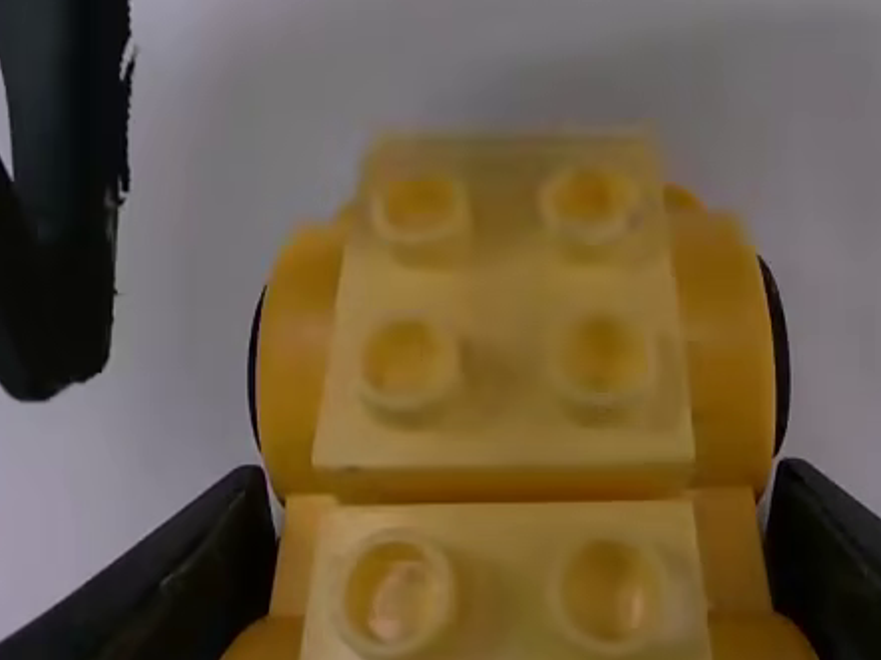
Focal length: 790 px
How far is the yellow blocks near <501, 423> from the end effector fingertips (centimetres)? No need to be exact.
3cm
